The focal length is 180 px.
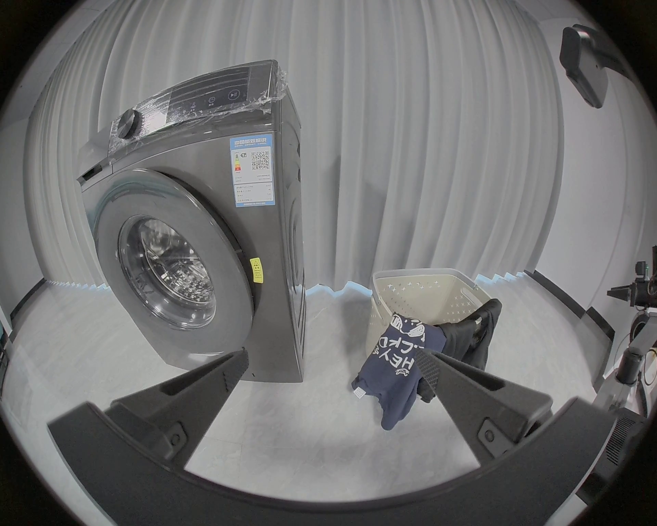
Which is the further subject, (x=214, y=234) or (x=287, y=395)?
(x=287, y=395)

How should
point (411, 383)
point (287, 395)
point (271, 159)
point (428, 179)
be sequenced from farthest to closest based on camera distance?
point (428, 179), point (287, 395), point (411, 383), point (271, 159)

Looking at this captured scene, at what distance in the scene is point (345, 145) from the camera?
674 mm

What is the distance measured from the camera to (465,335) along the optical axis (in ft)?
1.292

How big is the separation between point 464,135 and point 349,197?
0.718 metres

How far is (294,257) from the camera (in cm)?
42.7

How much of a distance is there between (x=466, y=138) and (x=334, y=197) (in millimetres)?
787

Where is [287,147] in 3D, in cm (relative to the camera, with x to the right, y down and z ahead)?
(-7.8, -21.9, 29.8)

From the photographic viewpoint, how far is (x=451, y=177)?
771mm

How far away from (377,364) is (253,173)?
0.515 metres

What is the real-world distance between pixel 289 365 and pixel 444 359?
0.522 m

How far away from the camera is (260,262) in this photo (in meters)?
0.320

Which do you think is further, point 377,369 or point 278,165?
point 377,369

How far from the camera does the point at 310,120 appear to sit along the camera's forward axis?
0.655 meters

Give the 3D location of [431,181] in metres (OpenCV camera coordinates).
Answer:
(0.561, -0.443, 0.838)

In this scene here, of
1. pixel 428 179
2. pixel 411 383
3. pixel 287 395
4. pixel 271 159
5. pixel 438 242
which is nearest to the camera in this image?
pixel 271 159

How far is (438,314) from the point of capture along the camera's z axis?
2.242ft

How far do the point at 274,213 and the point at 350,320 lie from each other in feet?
2.338

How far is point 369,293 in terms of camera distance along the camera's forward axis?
105.8cm

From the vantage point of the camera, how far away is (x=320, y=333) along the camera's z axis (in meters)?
0.785

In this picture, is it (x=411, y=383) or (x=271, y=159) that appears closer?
(x=271, y=159)

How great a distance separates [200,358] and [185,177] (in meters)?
0.547

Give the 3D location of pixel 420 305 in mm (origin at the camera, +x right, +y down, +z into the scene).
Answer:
(381, 178, 676)
